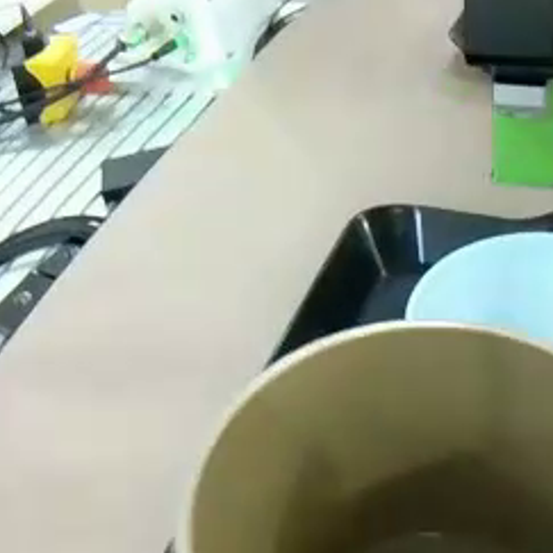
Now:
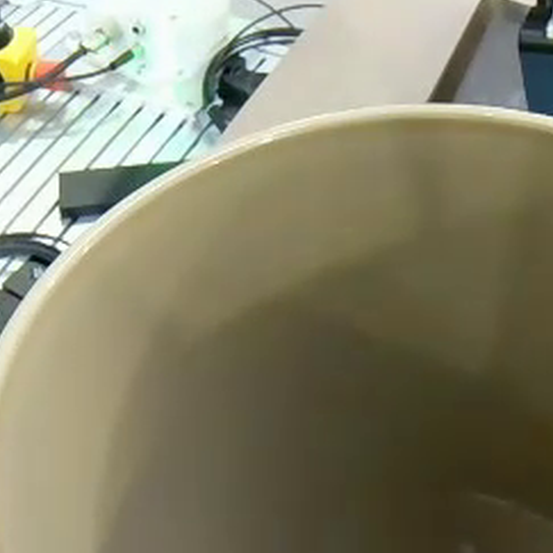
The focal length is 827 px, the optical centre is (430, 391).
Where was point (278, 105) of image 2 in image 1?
[312, 32]
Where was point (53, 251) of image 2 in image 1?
[90, 229]
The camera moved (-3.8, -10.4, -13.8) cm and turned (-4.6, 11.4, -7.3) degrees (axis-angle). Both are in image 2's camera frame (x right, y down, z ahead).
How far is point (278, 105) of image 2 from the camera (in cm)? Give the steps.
Same point in image 1: (312, 32)
Lens distortion: too large to triangulate
Estimated depth ≈ 72.6 cm
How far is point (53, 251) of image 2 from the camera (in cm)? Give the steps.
Same point in image 1: (90, 229)
Lens distortion: too large to triangulate
Estimated depth ≈ 72.3 cm
